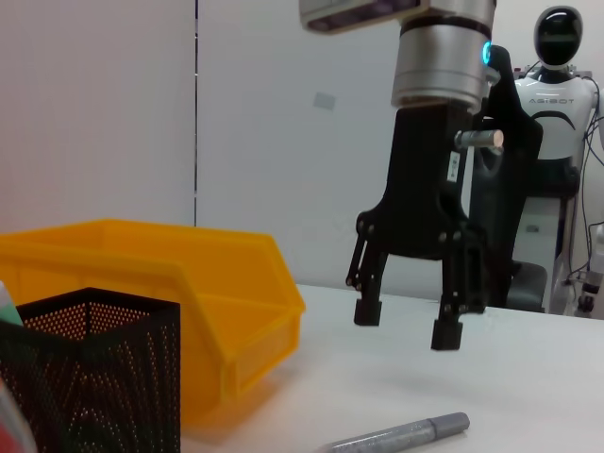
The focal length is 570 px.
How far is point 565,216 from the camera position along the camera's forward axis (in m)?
2.289

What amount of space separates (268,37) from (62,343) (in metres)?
0.633

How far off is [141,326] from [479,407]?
0.291 m

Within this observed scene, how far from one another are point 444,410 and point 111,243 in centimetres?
33.2

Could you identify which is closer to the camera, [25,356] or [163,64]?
[25,356]

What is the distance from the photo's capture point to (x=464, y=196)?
0.761 metres

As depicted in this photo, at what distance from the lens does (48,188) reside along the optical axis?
1.974 feet

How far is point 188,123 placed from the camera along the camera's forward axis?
83.9cm

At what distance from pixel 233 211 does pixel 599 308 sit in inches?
81.38

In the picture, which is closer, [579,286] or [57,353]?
[57,353]

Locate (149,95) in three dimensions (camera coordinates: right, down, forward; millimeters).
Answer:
(-189, -172, 748)

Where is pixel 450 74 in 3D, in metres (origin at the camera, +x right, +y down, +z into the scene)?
(0.100, -0.100, 0.373)

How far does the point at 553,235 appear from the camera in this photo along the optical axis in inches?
91.11

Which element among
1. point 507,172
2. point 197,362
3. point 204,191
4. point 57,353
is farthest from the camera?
point 507,172

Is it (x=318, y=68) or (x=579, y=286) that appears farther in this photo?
(x=579, y=286)

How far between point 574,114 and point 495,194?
0.800 m

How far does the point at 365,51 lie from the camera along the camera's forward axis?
2.520ft

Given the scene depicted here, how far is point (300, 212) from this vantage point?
0.827 m

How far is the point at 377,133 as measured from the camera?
0.779 m

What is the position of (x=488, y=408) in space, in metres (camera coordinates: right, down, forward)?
(0.150, 0.140, 0.452)

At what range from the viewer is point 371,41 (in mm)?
764

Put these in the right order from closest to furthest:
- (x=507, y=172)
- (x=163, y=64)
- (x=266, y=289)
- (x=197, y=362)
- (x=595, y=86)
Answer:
(x=197, y=362)
(x=266, y=289)
(x=163, y=64)
(x=507, y=172)
(x=595, y=86)

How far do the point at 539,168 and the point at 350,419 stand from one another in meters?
2.014
